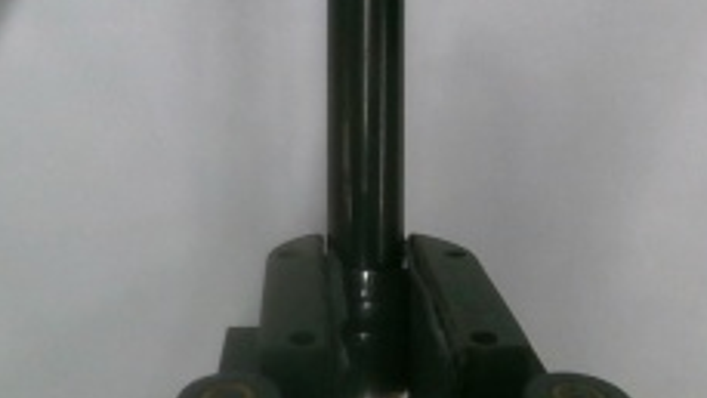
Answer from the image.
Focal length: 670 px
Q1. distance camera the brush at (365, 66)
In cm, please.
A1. Its depth is about 8.7 centimeters.

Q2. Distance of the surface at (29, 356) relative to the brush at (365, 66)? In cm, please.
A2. Estimated: 8.0 centimeters.

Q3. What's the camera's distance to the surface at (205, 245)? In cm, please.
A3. Depth: 12.4 centimeters.

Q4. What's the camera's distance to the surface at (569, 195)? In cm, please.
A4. Its depth is about 13.8 centimeters.

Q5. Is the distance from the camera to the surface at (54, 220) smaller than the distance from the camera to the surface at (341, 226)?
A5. no

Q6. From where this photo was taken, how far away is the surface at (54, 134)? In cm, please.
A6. 12.1 centimeters.

